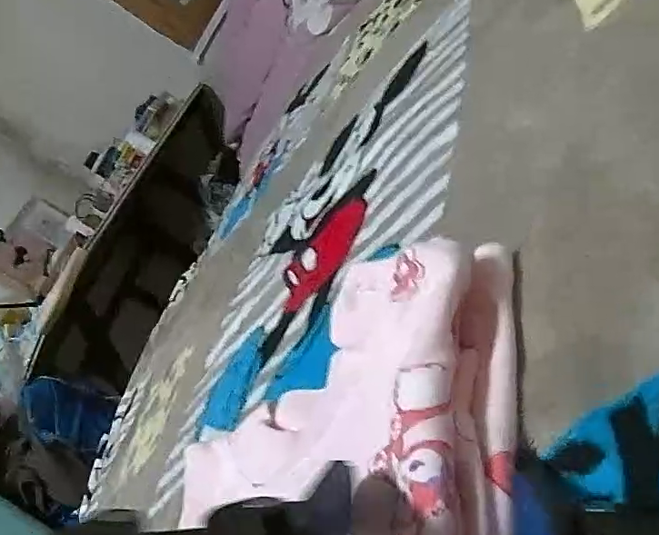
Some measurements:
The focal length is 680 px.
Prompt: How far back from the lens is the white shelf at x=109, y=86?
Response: No white shelf in this image.

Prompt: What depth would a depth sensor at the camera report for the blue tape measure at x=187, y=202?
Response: Not in this picture.

